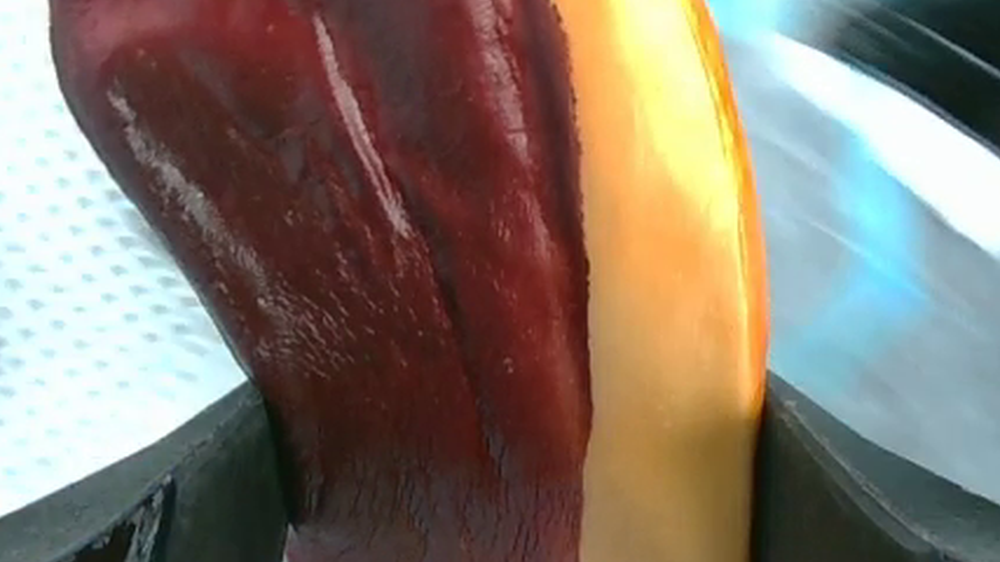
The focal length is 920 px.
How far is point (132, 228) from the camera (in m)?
0.390
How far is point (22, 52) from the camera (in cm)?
38.2
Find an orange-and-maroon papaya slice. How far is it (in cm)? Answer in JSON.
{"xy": [385, 36], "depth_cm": 10.8}
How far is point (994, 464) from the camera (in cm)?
53.2
